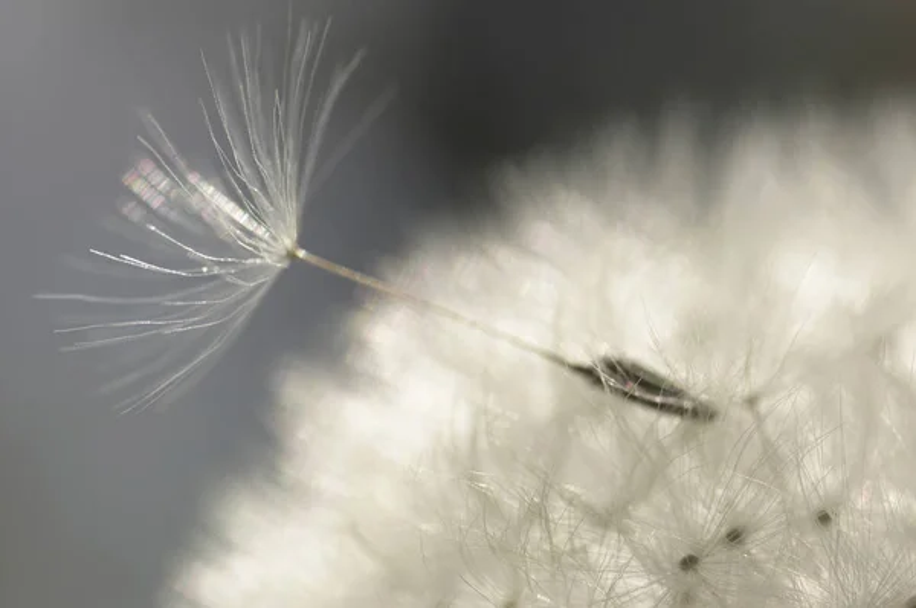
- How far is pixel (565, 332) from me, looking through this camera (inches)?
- 1.3 in
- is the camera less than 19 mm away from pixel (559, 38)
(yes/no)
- no
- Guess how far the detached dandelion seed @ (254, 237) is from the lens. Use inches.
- 1.4 in
